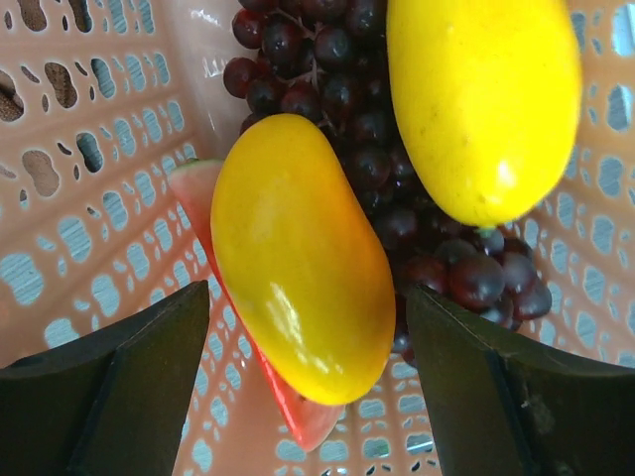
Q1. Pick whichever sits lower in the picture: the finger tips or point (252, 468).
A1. Point (252, 468) is lower in the picture.

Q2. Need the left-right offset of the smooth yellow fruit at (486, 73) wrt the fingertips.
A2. 5.3 centimetres right, roughly.

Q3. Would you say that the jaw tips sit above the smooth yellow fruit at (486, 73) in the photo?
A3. No.

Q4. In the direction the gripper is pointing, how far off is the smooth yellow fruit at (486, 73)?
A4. Estimated 2.7 centimetres.

